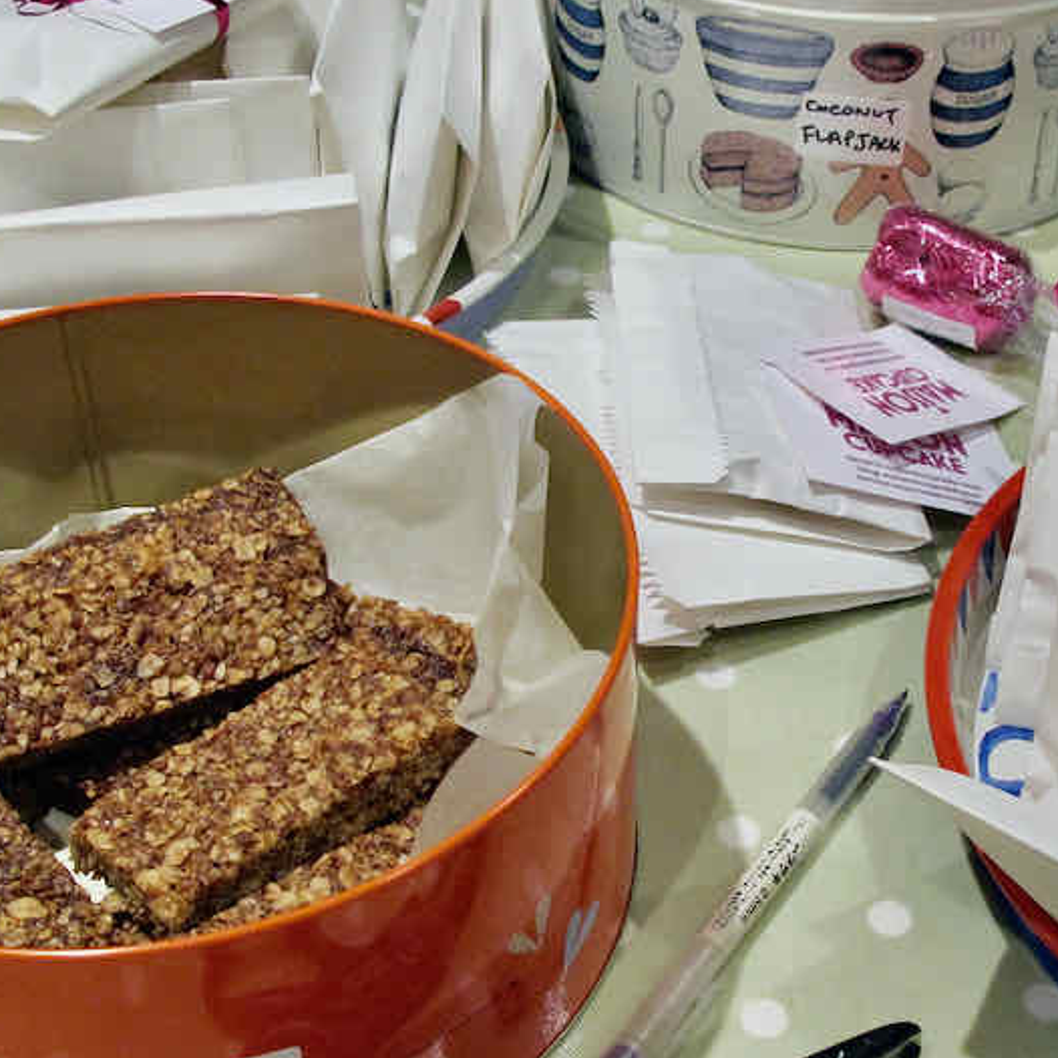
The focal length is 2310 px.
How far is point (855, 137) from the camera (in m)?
0.691
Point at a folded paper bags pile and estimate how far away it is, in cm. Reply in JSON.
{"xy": [723, 443], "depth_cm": 60.0}
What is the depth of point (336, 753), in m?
0.493
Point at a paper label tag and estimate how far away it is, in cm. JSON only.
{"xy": [894, 383], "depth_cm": 64.2}
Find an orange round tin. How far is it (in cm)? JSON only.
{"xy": [180, 1010], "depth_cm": 41.3}
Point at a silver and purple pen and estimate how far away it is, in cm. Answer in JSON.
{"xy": [741, 912], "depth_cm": 50.9}
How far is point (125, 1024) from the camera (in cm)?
41.2
